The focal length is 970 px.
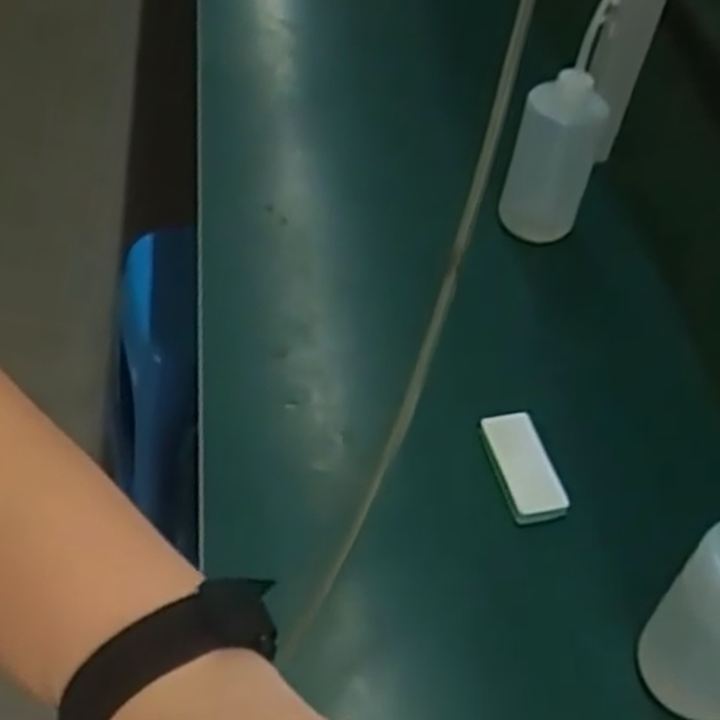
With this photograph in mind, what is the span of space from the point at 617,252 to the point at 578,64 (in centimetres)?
16.9

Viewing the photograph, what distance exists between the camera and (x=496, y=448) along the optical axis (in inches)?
29.61

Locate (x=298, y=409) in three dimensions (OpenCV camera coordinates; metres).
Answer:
(-0.050, 0.040, 0.788)

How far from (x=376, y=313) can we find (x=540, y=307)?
5.39 inches

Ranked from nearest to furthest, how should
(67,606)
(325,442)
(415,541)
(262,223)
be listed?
(67,606) < (325,442) < (415,541) < (262,223)

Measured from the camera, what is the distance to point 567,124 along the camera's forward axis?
841 mm

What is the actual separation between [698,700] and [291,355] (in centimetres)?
40.1

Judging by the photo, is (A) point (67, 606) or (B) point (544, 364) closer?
(A) point (67, 606)

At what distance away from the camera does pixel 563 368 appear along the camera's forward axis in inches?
32.07

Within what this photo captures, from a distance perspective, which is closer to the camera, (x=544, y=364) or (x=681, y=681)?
(x=681, y=681)

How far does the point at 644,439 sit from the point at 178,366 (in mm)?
563

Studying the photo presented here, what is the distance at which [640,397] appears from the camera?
81.2 centimetres

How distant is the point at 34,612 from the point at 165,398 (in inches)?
33.06

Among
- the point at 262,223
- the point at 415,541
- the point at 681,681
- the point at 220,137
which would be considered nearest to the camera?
the point at 681,681

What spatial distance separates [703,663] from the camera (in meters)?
0.60

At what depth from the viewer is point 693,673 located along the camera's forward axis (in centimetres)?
61.2

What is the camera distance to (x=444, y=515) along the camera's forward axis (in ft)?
2.77

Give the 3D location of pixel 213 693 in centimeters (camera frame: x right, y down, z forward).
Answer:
(-4.3, 9.9, 29.0)

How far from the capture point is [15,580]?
1.110ft

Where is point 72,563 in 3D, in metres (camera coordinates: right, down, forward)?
(-0.102, 0.072, 0.345)

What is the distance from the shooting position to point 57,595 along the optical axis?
33.8 centimetres

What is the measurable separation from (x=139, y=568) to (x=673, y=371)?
575 millimetres

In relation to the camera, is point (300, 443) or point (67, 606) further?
point (300, 443)
